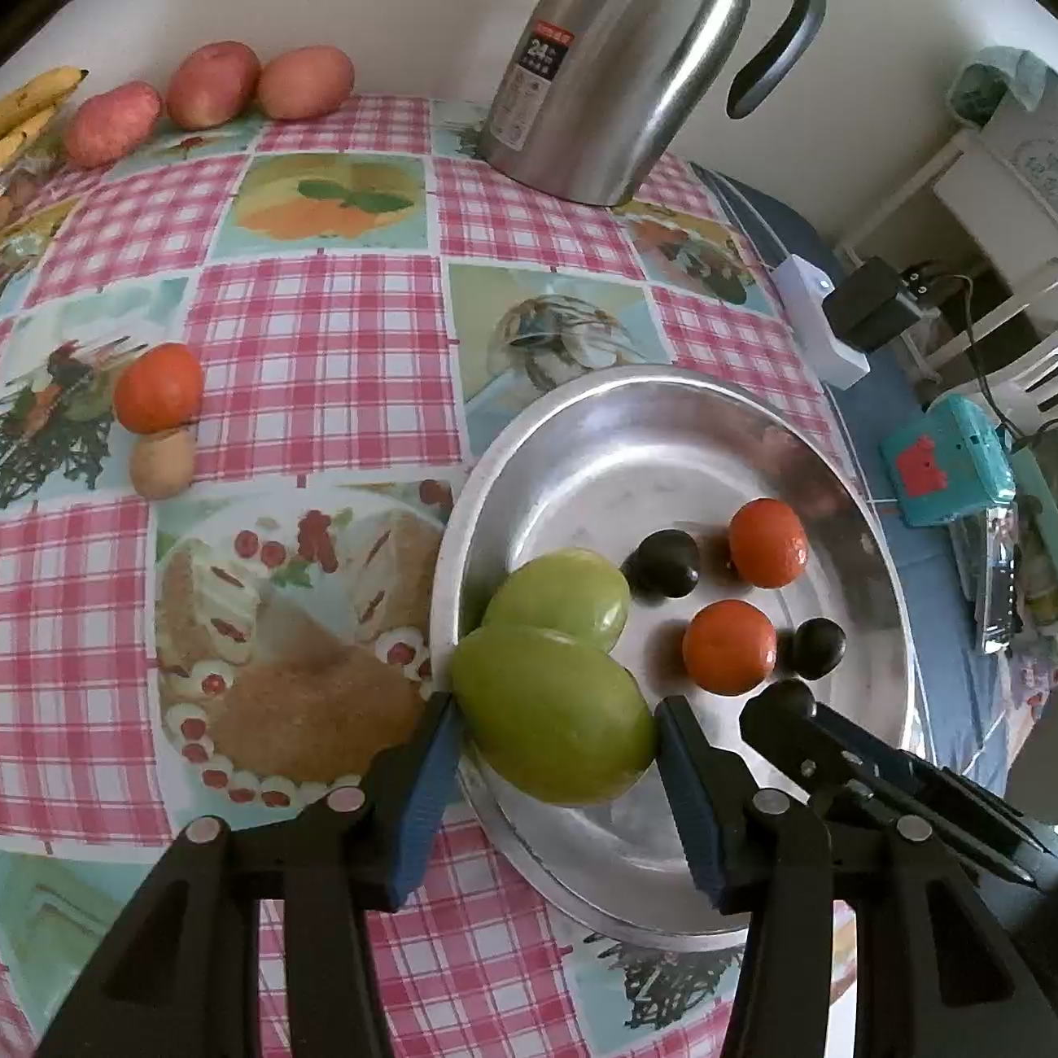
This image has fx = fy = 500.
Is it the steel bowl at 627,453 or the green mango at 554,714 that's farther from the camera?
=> The steel bowl.
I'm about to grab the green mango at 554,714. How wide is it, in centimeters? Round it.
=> 4 centimeters.
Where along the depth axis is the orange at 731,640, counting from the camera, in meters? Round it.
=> 0.17 meters.
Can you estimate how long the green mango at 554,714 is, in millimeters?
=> 52 millimeters.
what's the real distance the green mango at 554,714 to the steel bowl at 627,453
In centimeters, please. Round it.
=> 14 centimeters.
